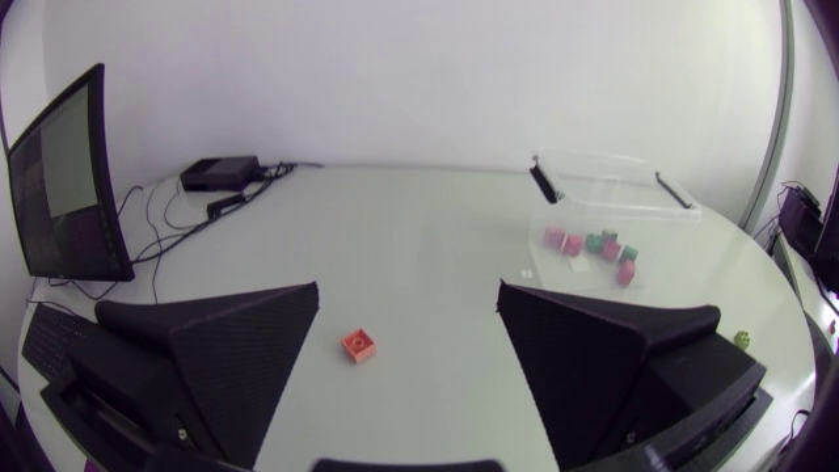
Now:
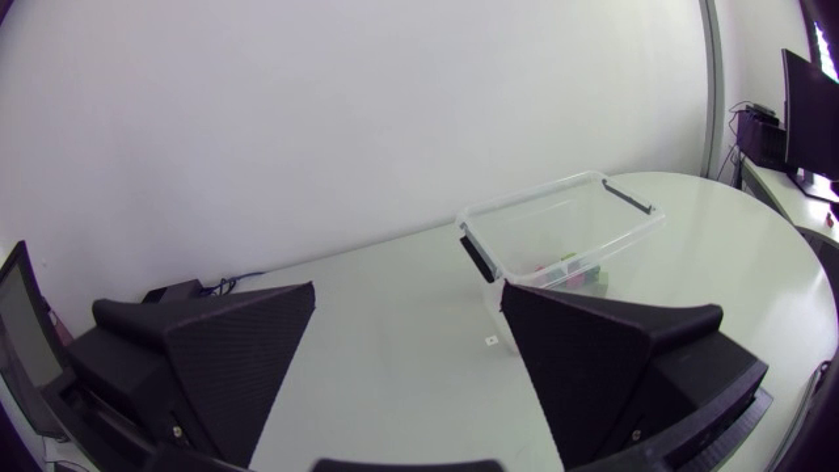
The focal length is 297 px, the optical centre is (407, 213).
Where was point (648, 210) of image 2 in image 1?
[687, 207]
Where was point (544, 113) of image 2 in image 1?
[619, 106]
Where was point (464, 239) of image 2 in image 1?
[534, 169]
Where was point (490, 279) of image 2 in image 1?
[553, 200]
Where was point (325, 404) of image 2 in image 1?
[357, 284]
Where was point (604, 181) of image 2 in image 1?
[658, 174]
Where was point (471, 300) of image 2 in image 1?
[515, 236]
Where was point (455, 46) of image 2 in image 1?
[558, 20]
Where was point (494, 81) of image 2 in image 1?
[584, 62]
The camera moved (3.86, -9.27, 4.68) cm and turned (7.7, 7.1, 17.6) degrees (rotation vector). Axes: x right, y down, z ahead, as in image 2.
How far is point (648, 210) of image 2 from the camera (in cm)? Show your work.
Match in image 1: (687, 207)
Lens distortion: too large to triangulate
Depth ≈ 34.1 cm
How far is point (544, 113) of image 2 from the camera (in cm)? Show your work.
Match in image 1: (619, 106)
Lens distortion: too large to triangulate
Depth ≈ 68.9 cm
